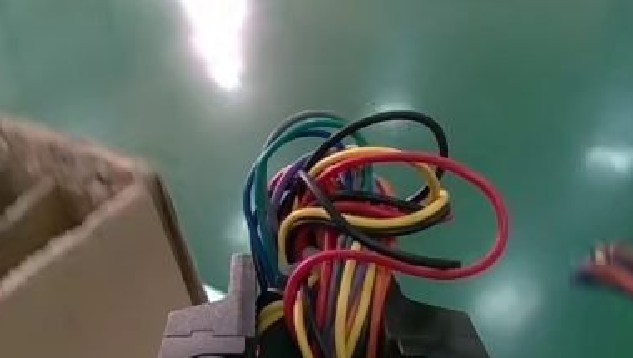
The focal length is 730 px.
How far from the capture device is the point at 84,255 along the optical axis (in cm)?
35.6

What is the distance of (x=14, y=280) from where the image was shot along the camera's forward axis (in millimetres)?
331

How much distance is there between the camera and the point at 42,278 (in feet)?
1.11

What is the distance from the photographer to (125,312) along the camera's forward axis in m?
0.39

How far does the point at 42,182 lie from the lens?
456 millimetres

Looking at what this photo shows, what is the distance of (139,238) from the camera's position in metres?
0.38

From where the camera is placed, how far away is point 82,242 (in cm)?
35.4
